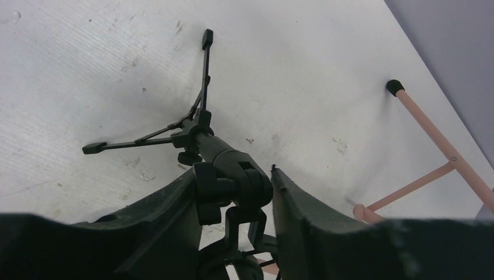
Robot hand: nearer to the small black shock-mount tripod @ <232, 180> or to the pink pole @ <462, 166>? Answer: the small black shock-mount tripod
